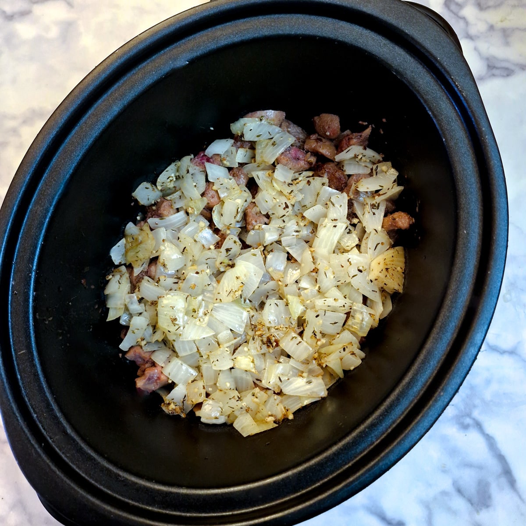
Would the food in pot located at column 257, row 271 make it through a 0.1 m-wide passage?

no

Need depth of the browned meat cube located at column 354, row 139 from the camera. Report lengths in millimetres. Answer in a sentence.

The z-distance from the camera to the browned meat cube located at column 354, row 139 is 405 mm.

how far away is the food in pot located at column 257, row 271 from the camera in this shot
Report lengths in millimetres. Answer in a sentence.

Relative to the camera, the food in pot located at column 257, row 271 sits at a depth of 390 mm.

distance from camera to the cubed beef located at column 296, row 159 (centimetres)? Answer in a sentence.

The depth of the cubed beef located at column 296, row 159 is 41.1 cm.

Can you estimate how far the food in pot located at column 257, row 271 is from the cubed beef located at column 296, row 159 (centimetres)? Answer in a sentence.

The Euclidean distance from the cubed beef located at column 296, row 159 to the food in pot located at column 257, row 271 measures 7.7 cm.

